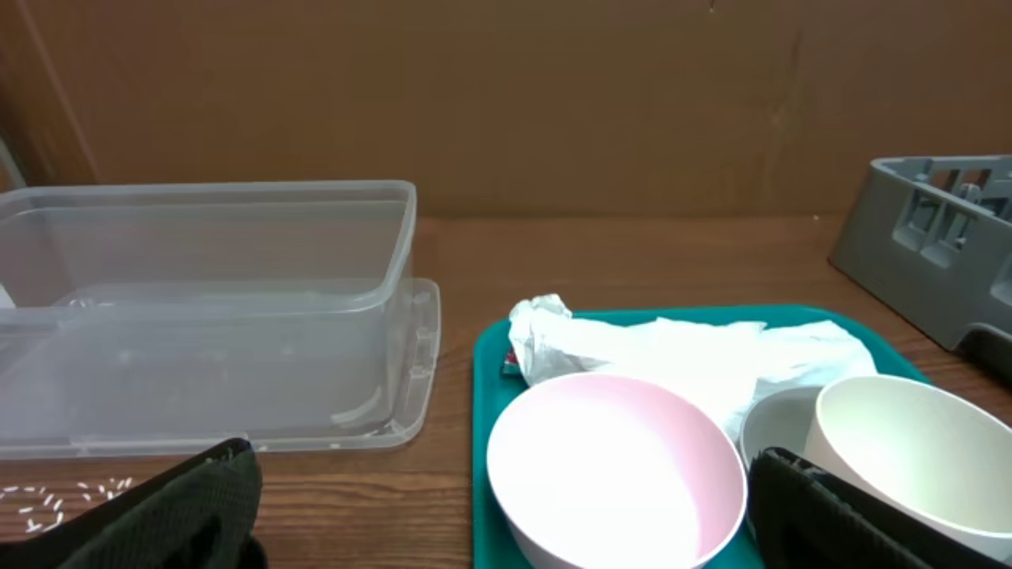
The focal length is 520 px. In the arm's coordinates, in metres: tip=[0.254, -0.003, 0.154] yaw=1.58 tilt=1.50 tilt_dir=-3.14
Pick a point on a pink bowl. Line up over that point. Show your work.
Pink bowl: at (617, 473)
Spot straight below the gripper: below the picture
Offset right in the picture ≈ 0.064 m
Offset up in the picture ≈ 0.127 m
Picture right, in the arm's axes = (cos(yaw), sin(yaw)) = (cos(1.58), sin(1.58)) = (-0.009, 1.000)
Picture up, in the arm's axes = (-sin(yaw), cos(yaw)) = (-1.000, -0.009)
Move = offset right × picture right + offset up × picture up = 0.064 × (-0.009, 1.000) + 0.127 × (-1.000, -0.009) = (-0.128, 0.063) m
New position = tip + move = (0.254, -0.003) + (-0.128, 0.063) = (0.126, 0.060) m
Length of the move = √((-0.128)² + 0.063²) = 0.143 m
Lined up before the move (within 0.02 m)? 0.143 ≥ 0.02, so no
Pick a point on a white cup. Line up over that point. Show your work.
White cup: at (911, 443)
Spot straight below the gripper: below the picture
Offset right in the picture ≈ 0.178 m
Offset up in the picture ≈ 0.091 m
Picture right, in the arm's axes = (cos(yaw), sin(yaw)) = (cos(1.58), sin(1.58)) = (-0.009, 1.000)
Picture up, in the arm's axes = (-sin(yaw), cos(yaw)) = (-1.000, -0.009)
Move = offset right × picture right + offset up × picture up = 0.178 × (-0.009, 1.000) + 0.091 × (-1.000, -0.009) = (-0.093, 0.177) m
New position = tip + move = (0.254, -0.003) + (-0.093, 0.177) = (0.161, 0.174) m
Length of the move = √((-0.093)² + 0.177²) = 0.200 m
Lined up before the move (within 0.02 m)? 0.200 ≥ 0.02, so no
